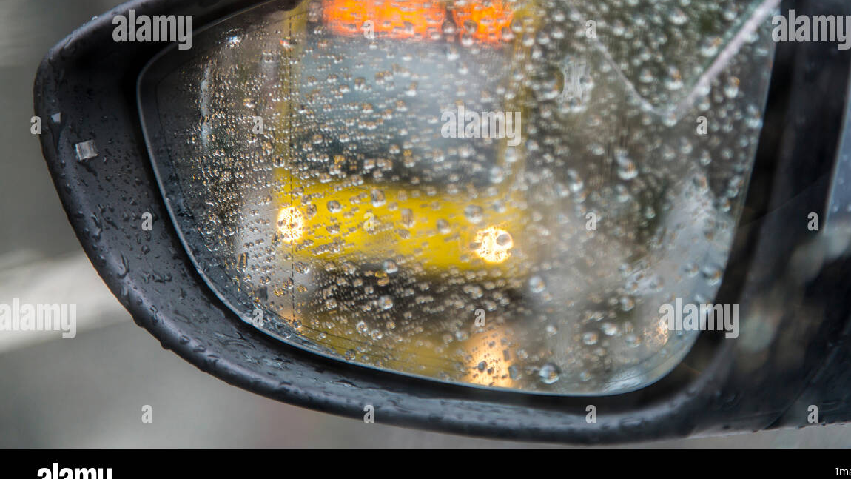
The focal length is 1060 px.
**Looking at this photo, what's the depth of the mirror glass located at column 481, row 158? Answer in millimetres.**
~292mm

